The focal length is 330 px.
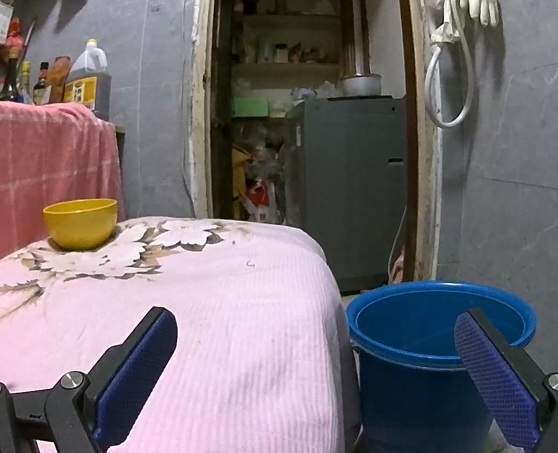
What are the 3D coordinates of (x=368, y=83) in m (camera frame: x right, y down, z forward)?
(0.400, -0.659, 1.390)

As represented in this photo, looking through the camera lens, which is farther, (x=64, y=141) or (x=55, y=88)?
(x=55, y=88)

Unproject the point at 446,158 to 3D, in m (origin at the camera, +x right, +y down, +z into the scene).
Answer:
(0.530, -0.216, 0.948)

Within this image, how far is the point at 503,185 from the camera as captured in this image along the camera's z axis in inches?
29.93

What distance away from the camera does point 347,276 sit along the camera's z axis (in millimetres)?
1421

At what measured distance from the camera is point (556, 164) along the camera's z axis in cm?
54.8

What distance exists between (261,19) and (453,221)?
6.132ft

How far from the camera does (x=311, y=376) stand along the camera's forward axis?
21.9cm

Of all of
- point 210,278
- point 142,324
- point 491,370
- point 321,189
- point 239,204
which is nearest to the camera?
point 491,370

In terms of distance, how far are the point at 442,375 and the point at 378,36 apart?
1905mm

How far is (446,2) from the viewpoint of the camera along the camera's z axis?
70.5 cm

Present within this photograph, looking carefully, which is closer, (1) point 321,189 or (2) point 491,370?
(2) point 491,370

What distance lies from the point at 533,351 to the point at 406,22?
1122 mm

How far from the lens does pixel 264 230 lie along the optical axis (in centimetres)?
50.9

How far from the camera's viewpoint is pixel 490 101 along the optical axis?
30.23 inches

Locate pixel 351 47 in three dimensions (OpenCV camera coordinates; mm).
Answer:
(466, -1205, 1970)

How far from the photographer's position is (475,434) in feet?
1.06

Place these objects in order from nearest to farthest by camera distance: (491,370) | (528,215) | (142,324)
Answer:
1. (491,370)
2. (142,324)
3. (528,215)

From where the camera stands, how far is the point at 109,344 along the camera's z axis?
8.50 inches

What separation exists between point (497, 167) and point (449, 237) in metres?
0.31

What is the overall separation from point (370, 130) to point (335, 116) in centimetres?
16.0

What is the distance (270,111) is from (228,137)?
1.529 feet

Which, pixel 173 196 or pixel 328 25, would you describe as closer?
pixel 173 196
